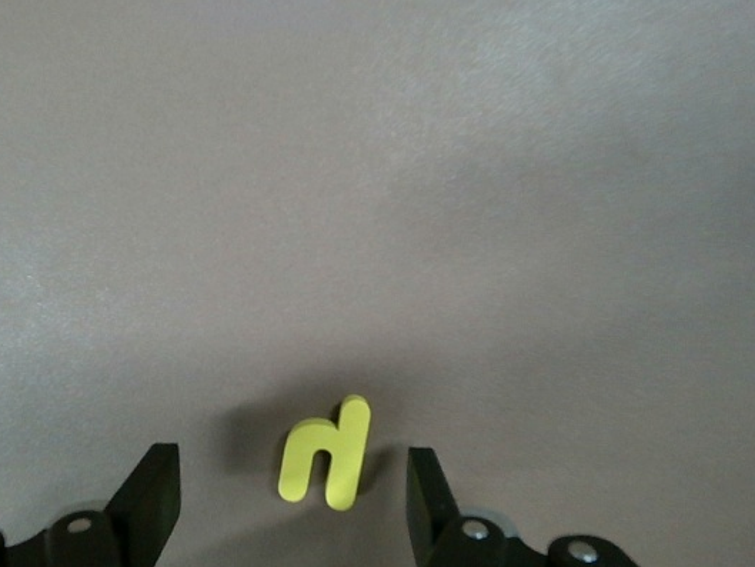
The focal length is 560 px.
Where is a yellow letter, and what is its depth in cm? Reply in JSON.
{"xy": [314, 436], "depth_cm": 16.3}
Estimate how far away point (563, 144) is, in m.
0.165
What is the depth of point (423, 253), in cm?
16.7
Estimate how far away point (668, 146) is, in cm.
16.4
